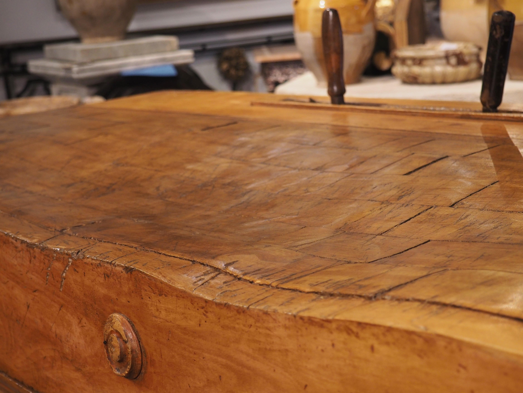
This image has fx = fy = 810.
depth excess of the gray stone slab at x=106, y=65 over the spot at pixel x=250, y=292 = 130.6 cm.
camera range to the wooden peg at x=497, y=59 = 99.4 cm.
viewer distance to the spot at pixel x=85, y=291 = 86.6 cm.
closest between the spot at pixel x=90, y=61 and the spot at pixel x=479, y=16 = The spot at pixel x=479, y=16.
